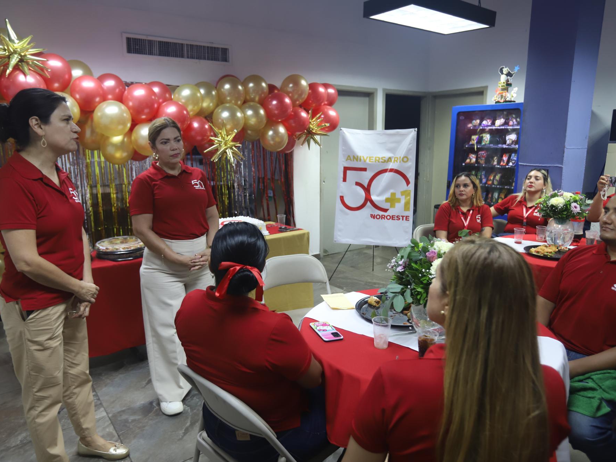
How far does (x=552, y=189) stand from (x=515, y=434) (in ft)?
12.6

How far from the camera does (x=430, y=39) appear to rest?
21.4 feet

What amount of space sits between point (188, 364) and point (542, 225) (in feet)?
10.8

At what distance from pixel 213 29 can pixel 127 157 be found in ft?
6.13

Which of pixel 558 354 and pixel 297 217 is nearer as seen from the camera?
pixel 558 354

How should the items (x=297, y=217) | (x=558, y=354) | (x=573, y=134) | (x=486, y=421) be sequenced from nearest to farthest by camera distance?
1. (x=486, y=421)
2. (x=558, y=354)
3. (x=573, y=134)
4. (x=297, y=217)

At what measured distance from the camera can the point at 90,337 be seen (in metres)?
2.86

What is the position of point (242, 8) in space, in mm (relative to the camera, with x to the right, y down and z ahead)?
(-700, -2375, 4535)

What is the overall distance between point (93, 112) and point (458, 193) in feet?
9.79

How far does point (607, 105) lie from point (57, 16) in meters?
5.98

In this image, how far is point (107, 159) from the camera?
3.32 meters

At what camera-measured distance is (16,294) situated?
66.1 inches

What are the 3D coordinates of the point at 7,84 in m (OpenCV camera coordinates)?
(-1.96, -0.96, 2.75)

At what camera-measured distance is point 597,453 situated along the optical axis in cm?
160

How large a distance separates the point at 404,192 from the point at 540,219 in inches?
48.3

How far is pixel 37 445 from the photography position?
5.82 feet

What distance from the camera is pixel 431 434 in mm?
895

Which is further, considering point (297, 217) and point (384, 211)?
point (297, 217)

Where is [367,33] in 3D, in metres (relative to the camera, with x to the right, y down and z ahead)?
(0.80, -2.63, 5.69)

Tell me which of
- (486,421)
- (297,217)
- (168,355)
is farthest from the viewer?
(297,217)

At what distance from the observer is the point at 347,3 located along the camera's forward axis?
5.39m

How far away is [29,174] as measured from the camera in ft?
5.36

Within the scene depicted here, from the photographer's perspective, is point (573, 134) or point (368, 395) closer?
point (368, 395)
